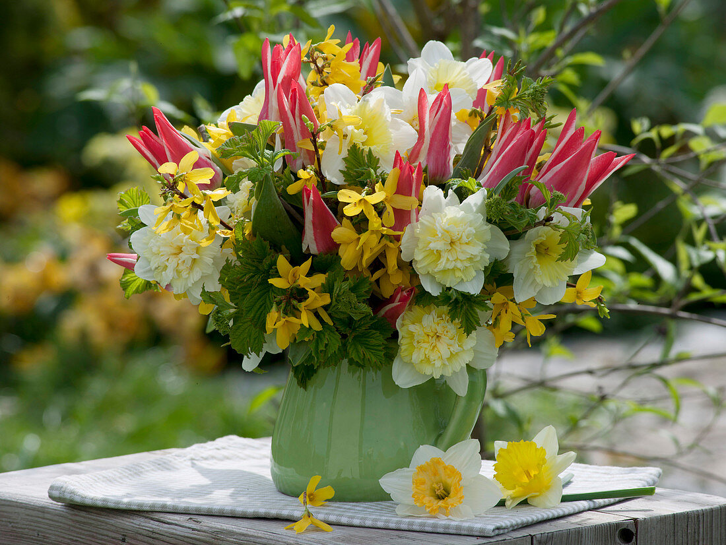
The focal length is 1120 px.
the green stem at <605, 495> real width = 0.5 cm
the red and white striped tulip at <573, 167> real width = 4.0 cm
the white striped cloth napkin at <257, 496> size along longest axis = 45.4 cm
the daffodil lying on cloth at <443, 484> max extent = 7.5 cm
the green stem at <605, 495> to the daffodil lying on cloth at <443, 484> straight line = 13.0 cm
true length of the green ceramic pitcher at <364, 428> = 15.8 cm
